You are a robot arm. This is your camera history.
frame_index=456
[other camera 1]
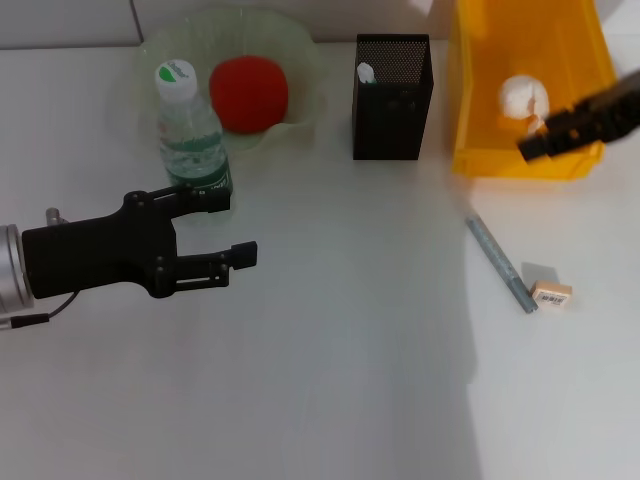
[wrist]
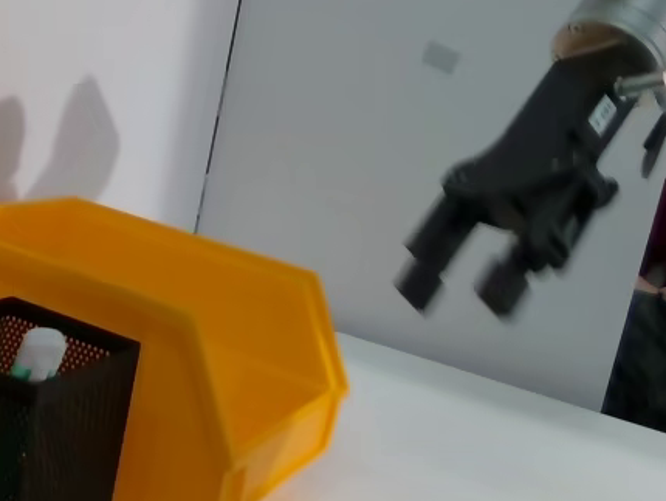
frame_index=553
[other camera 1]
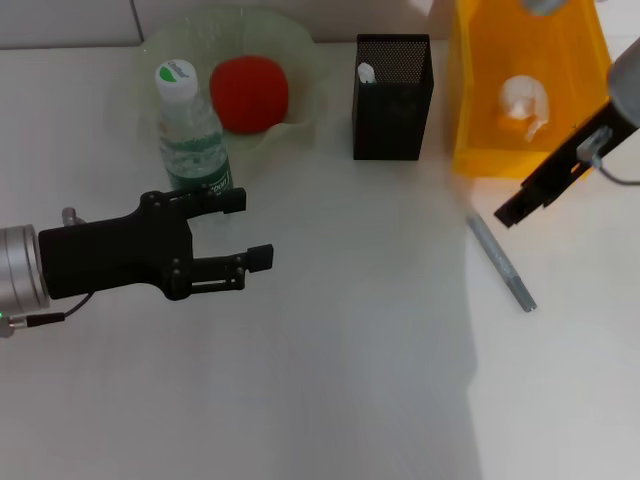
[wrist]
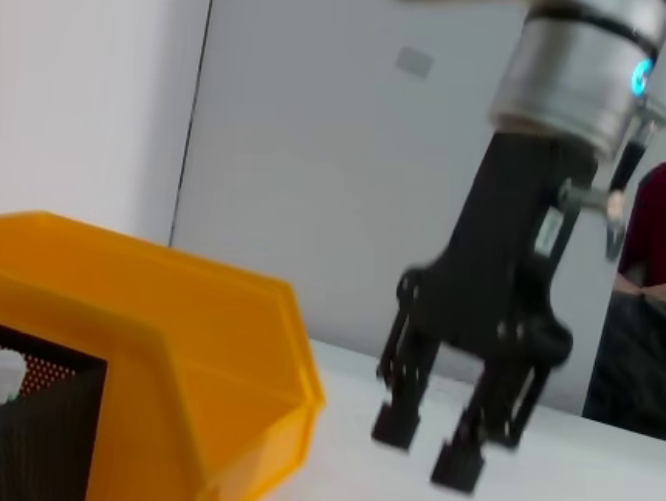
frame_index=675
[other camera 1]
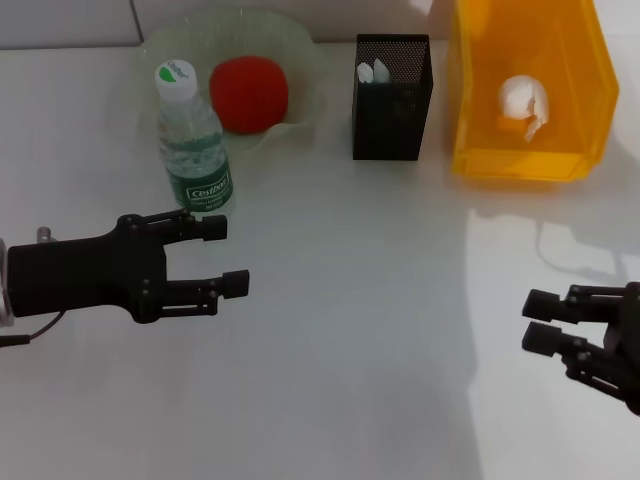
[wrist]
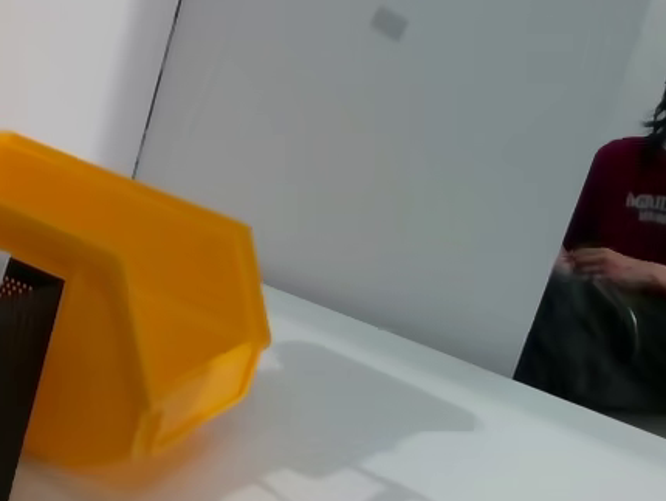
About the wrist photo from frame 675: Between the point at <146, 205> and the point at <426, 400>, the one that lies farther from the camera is the point at <426, 400>.
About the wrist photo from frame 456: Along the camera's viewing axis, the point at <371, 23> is 32.2 inches out.
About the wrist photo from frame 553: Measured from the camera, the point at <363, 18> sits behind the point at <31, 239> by 9.7 inches.
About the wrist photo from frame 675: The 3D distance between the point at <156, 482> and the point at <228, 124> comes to 17.4 inches.
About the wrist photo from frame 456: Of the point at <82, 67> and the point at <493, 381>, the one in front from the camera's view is the point at <82, 67>.
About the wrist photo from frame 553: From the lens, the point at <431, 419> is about 27.5 inches away.
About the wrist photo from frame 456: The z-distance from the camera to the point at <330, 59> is 32.7 inches.
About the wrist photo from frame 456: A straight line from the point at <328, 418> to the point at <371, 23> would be 16.3 inches long.
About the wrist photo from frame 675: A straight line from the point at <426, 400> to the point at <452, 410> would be 0.8 inches long.
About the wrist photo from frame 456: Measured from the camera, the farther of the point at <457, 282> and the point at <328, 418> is the point at <457, 282>.
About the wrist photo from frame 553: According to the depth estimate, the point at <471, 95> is 31.2 inches from the camera.
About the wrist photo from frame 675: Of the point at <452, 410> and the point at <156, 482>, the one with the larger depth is the point at <452, 410>.
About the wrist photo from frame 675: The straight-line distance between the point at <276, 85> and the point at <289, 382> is 11.9 inches.
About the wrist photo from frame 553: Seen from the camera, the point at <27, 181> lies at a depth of 24.1 inches.
